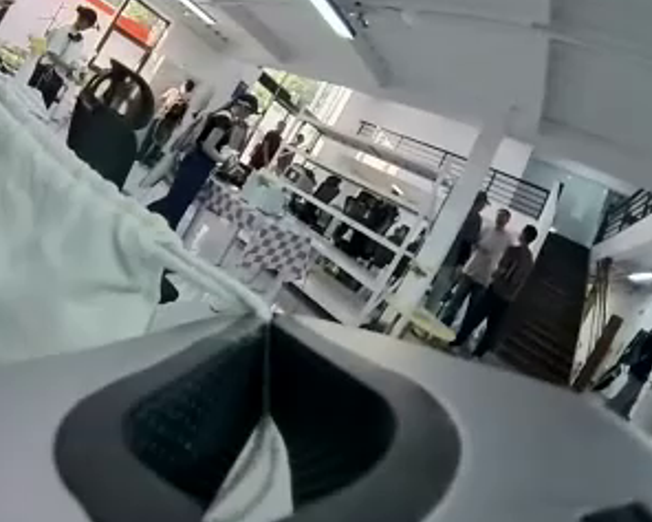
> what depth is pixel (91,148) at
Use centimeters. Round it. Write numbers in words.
Eighty-three centimetres
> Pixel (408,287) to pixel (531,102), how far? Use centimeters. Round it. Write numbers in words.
Two hundred eight centimetres
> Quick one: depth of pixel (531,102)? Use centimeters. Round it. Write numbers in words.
Two hundred fifty-six centimetres
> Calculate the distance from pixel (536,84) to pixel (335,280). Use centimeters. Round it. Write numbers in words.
Three hundred centimetres
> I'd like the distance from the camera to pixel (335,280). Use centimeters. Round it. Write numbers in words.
Four hundred twenty-four centimetres
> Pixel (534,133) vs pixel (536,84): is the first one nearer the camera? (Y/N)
N
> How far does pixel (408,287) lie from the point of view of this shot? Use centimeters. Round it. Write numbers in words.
Three hundred forty-three centimetres
